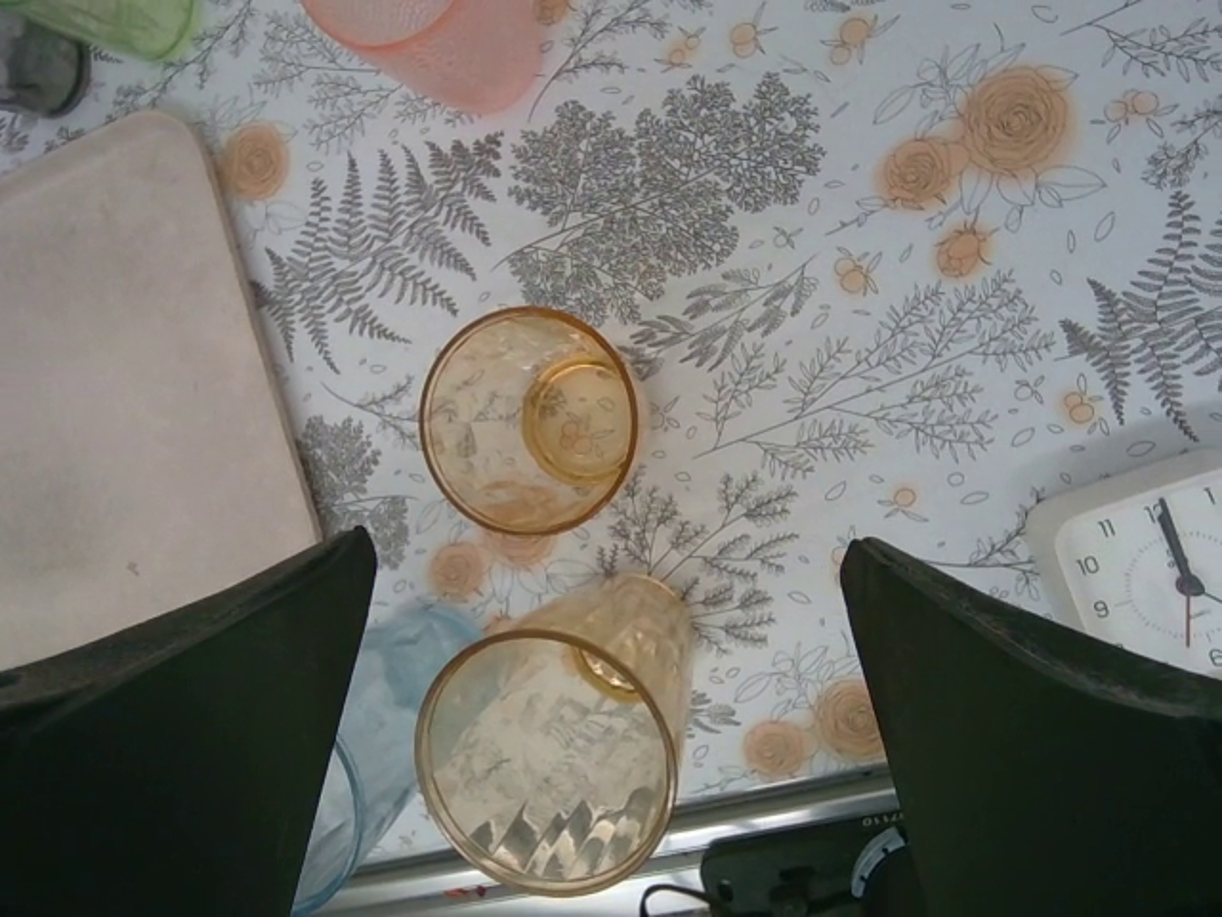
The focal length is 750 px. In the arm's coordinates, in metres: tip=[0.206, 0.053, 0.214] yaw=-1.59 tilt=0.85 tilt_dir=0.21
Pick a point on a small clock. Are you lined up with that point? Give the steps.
Small clock: pixel (1127, 549)
Where the gripper would land if lowered vertically: (722, 478)
Gap right in the image ≈ 0.157 m
Gap up in the image ≈ -0.022 m
Image right, in the arm's axes = (cos(yaw), sin(yaw)) = (cos(-1.59), sin(-1.59)) = (-0.019, -1.000)
Image up, in the arm's axes = (-sin(yaw), cos(yaw)) = (1.000, -0.019)
Move = gap right × image right + gap up × image up = 0.157 × (-0.019, -1.000) + (-0.022) × (1.000, -0.019) = (-0.025, -0.157) m
Target = tip + move = (0.206, 0.053) + (-0.025, -0.157) = (0.181, -0.104) m
Length of the move = √((-0.025)² + (-0.157)²) = 0.159 m
Lined up (within 0.02 m)? 0.159 ≥ 0.02, so no
